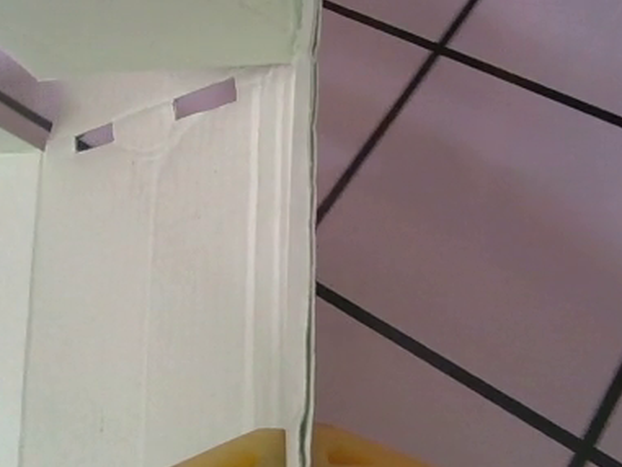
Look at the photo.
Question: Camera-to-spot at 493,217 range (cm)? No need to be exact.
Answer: I'd estimate 21 centimetres.

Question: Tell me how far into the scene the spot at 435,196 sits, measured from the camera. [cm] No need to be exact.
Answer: About 21 centimetres from the camera.

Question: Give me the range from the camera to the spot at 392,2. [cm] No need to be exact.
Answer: Its depth is about 25 centimetres.

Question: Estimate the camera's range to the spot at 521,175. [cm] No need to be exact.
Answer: Maybe 21 centimetres.

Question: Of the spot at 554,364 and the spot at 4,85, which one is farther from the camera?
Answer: The spot at 4,85 is the more distant one.

